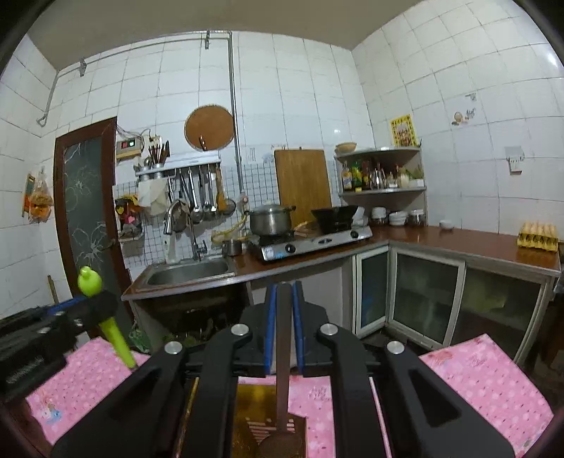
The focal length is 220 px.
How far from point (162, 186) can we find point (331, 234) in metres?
1.073

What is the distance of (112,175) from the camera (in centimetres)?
115.7

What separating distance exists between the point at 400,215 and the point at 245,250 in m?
1.281

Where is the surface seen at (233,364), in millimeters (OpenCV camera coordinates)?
(-17, 45, 63)

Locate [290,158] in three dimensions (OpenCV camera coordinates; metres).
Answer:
(0.061, -0.554, 1.588)

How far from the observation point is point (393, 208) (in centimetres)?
178.5

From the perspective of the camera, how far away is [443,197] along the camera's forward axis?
4.306ft

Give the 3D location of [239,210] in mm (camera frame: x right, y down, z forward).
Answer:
(-300, -149, 1491)

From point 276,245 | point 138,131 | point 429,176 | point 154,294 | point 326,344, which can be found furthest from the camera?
point 429,176

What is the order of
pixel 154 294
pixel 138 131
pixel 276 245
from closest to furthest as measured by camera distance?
pixel 154 294 < pixel 276 245 < pixel 138 131

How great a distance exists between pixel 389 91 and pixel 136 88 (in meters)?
2.161

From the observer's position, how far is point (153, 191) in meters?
1.150

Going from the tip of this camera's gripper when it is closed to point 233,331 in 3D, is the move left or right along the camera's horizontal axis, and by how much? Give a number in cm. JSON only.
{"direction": "left", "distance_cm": 2.0}

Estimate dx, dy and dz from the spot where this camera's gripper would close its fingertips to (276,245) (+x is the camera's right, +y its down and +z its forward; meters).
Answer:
(-0.032, 0.031, 0.964)

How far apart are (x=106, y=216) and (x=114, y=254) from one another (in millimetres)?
278

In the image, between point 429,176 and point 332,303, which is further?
point 429,176

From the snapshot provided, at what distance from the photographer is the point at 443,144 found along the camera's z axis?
1200 millimetres

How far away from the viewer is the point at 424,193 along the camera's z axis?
1474 millimetres

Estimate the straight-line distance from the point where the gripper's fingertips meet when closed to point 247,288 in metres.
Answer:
0.901

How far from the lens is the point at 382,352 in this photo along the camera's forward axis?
6.2 centimetres

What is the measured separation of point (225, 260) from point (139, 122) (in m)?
1.190

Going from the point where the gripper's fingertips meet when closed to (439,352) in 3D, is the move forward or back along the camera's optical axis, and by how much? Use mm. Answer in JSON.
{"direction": "forward", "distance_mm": 175}

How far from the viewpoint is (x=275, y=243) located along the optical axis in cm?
110.6

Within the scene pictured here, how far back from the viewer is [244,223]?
1508 millimetres

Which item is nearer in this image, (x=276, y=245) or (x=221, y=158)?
(x=276, y=245)

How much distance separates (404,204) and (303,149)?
0.990 metres

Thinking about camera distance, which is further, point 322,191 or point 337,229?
point 322,191
